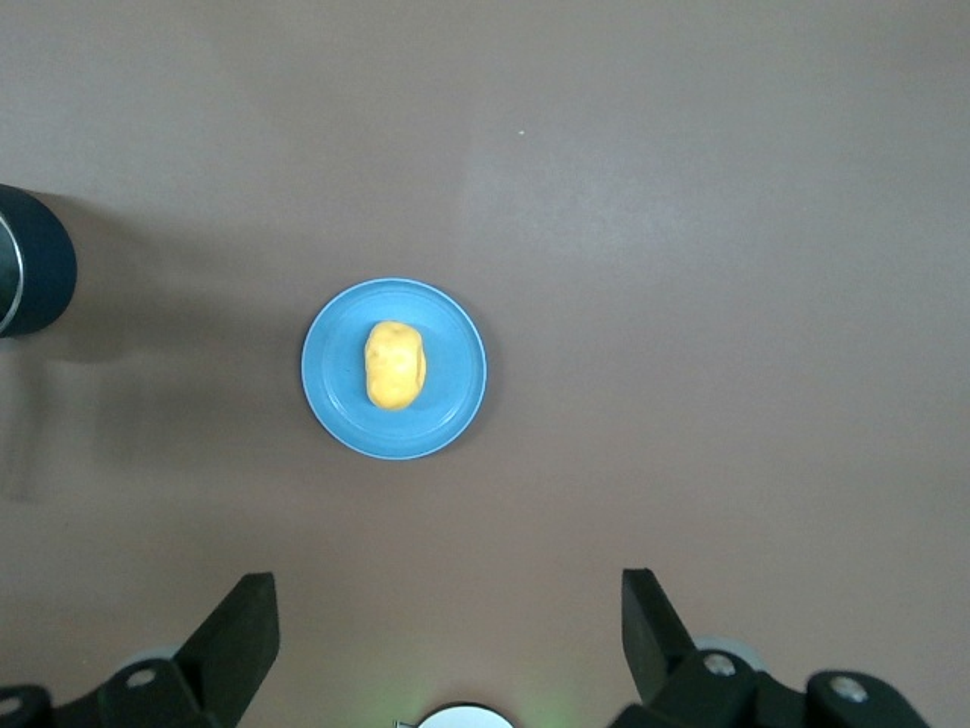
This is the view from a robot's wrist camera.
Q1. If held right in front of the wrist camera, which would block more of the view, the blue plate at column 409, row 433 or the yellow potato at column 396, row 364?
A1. the blue plate

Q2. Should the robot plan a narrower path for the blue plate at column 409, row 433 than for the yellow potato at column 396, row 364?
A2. no

